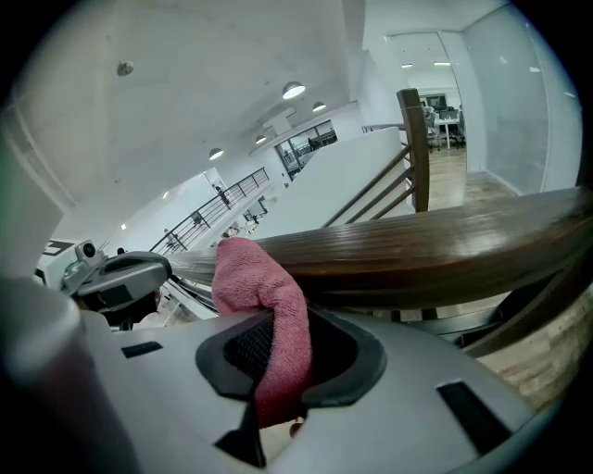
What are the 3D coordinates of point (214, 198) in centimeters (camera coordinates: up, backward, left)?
(156.1, -552.2, 341.0)

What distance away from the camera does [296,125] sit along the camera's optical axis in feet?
19.19

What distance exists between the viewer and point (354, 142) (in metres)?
1.21

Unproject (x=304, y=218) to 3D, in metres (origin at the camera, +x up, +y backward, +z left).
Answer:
(0.234, -2.071, -0.161)

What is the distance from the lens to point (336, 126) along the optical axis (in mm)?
5612

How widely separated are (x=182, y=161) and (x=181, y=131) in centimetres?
115.5

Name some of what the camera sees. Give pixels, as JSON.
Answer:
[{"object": "handrail", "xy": [435, 244]}, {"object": "pink cloth", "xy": [263, 294]}]

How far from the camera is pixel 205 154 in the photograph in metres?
4.73

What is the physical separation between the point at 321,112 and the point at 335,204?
6205 millimetres

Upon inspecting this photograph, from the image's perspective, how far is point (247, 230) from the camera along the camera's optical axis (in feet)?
23.87

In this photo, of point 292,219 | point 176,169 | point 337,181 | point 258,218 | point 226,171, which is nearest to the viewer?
point 337,181

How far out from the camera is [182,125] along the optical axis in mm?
2873

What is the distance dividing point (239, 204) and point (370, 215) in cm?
611.3

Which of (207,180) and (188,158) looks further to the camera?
(207,180)

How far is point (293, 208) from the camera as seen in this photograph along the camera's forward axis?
2.04 meters

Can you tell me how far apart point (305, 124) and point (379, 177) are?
6.51 m

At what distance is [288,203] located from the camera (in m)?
2.02

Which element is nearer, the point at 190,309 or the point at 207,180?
the point at 190,309
